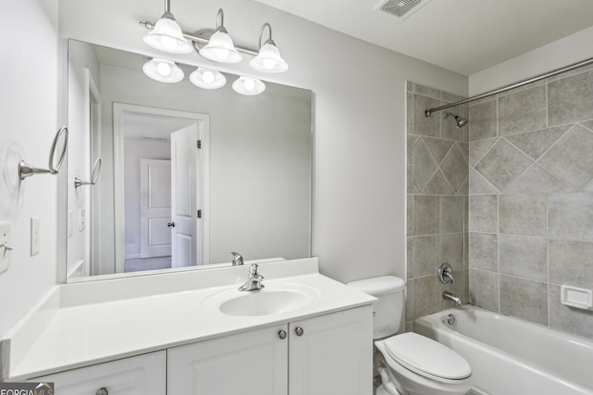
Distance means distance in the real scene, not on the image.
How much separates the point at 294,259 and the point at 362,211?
57 centimetres

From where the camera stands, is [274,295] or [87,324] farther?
[274,295]

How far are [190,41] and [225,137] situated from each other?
47 centimetres

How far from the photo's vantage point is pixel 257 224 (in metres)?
1.58

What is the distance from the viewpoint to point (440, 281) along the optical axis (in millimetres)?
2200

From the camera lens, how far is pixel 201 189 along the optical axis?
1461 millimetres

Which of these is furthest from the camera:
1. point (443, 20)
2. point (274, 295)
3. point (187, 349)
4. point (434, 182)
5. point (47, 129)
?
point (434, 182)

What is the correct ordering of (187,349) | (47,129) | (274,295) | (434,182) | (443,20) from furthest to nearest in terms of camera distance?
(434,182), (443,20), (274,295), (47,129), (187,349)

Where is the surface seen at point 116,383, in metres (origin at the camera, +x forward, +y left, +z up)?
(0.81, 0.51, -0.52)

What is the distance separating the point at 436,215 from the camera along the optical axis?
7.25 feet

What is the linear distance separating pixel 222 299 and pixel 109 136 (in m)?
0.88

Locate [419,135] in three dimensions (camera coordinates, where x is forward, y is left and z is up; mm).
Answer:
(2131, -926, 470)

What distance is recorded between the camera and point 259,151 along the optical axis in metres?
1.61

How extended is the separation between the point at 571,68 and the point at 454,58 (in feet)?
2.77

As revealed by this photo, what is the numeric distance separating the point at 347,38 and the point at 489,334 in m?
2.35

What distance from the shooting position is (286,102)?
1.65 metres

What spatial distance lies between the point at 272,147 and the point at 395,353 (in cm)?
133

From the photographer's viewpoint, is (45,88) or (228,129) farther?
(228,129)

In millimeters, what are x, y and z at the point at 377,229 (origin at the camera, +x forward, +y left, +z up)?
(1936, -554, -218)

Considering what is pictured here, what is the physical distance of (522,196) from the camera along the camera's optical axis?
2.09 metres

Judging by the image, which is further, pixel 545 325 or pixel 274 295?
pixel 545 325

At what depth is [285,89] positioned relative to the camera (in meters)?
1.63

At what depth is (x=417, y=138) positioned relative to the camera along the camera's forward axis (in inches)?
83.4
